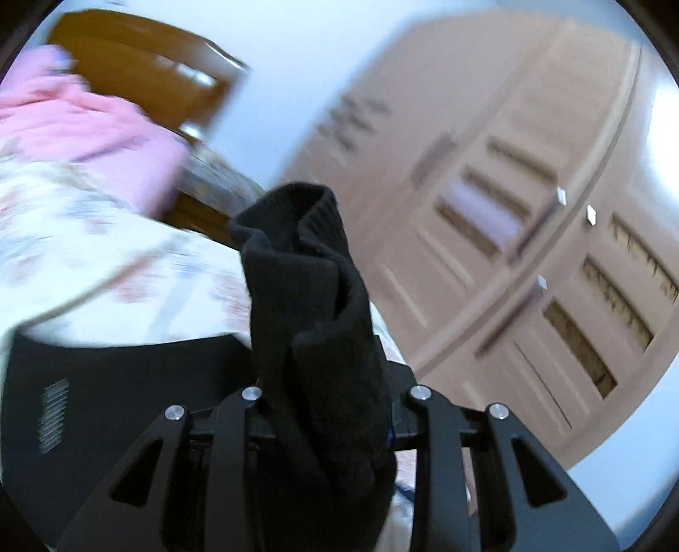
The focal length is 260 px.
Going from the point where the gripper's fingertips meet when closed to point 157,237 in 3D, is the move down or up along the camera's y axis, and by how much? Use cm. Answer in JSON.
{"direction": "up", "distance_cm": 11.1}

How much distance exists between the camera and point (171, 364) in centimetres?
20.9

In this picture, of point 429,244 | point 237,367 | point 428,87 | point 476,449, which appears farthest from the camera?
point 428,87

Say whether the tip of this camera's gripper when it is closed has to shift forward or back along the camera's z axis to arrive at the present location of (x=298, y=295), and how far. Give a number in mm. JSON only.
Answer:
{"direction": "back", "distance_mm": 57}

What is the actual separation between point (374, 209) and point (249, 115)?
118.5 cm

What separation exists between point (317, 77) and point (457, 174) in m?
1.316

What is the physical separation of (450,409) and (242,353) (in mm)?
282

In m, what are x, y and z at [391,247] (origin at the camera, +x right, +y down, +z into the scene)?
(0.157, -0.098, 0.769)

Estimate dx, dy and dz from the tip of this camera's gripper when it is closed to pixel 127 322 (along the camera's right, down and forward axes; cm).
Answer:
(-27.0, 1.9, 12.2)

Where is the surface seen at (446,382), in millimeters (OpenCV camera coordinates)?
(247, 234, 534)

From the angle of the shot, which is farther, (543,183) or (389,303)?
(389,303)

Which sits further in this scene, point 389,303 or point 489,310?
point 389,303

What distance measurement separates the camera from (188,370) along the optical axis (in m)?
0.219

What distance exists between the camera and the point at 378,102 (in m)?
1.034

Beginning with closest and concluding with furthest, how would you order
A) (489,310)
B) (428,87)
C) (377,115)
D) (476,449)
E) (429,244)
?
(476,449)
(489,310)
(429,244)
(428,87)
(377,115)

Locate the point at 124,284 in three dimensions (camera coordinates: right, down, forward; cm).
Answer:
(-30.6, 0.6, 28.1)

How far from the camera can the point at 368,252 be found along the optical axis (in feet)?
2.748

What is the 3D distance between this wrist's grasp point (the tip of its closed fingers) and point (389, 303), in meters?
0.603

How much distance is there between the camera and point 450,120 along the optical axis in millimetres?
689

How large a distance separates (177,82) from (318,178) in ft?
3.465

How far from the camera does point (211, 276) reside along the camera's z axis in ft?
1.379

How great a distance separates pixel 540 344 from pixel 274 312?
547mm

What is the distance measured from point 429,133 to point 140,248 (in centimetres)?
87.6

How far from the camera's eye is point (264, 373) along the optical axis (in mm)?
77

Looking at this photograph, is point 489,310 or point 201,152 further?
point 201,152

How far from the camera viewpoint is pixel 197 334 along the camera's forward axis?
1.051 ft

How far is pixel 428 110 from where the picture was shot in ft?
2.535
